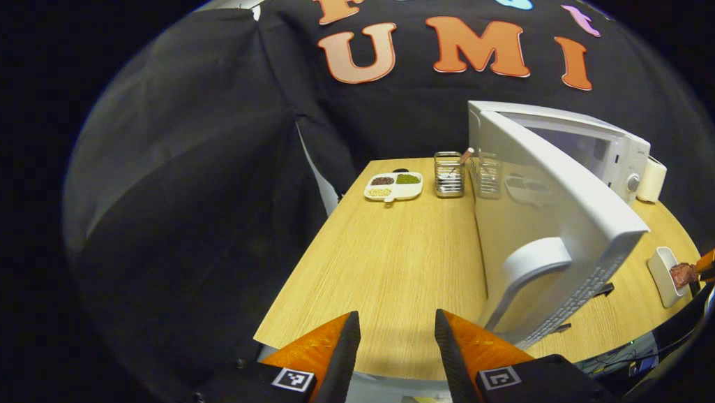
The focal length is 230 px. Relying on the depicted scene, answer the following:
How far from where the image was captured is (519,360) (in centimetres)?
5.2

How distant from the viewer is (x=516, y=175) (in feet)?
0.584

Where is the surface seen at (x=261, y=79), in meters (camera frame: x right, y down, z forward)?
(-0.403, -0.553, 0.701)

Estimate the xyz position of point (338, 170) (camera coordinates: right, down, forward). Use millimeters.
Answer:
(-94, -173, 1069)

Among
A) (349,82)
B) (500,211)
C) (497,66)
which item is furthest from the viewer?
(349,82)

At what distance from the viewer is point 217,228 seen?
61.8 centimetres

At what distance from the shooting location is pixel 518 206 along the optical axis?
0.565ft

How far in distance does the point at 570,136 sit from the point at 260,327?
69.2 centimetres

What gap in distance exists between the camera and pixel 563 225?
0.086 meters

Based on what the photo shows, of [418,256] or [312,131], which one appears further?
[312,131]

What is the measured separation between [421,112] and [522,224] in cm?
76.3

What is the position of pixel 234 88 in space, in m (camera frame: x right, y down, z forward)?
(-0.454, -0.460, 0.606)

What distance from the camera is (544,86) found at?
1.675 feet

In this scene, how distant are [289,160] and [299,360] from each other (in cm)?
92.1

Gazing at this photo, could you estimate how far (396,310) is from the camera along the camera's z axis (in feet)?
0.909

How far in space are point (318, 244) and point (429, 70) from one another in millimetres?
764

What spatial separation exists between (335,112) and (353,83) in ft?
0.544

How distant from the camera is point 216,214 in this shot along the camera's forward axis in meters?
0.612

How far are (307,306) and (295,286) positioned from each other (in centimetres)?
5.4

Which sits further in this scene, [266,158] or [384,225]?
[266,158]

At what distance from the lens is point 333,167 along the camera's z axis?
1065 mm

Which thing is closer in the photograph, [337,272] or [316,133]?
[337,272]

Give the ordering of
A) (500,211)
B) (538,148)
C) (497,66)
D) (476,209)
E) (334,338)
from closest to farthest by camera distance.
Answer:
(334,338) < (538,148) < (500,211) < (476,209) < (497,66)
